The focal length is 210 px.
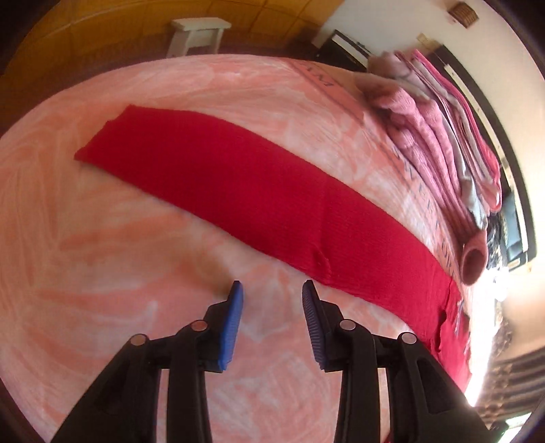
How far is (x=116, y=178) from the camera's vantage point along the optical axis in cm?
10.8

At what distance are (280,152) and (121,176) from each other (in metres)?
0.133

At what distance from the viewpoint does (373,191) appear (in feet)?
0.758

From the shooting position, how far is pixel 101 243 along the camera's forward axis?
9.3 cm

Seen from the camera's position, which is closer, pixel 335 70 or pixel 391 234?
pixel 391 234

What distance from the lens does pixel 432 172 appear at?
0.324 meters

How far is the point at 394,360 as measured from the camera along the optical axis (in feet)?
0.199

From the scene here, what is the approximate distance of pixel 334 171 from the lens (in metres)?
0.208

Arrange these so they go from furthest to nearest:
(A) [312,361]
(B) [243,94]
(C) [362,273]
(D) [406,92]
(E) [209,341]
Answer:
(D) [406,92] → (B) [243,94] → (C) [362,273] → (A) [312,361] → (E) [209,341]

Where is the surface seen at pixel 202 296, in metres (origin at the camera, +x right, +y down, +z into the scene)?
(-0.041, 0.037, 0.113)

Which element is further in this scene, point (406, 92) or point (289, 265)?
point (406, 92)

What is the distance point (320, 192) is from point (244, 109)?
11.5 centimetres

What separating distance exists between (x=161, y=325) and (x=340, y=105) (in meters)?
0.371

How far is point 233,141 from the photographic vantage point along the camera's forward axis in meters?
0.158

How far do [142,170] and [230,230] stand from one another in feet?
0.247

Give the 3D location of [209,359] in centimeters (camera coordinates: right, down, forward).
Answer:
(-2.3, 4.6, 6.3)

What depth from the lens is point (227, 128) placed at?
16.2 cm
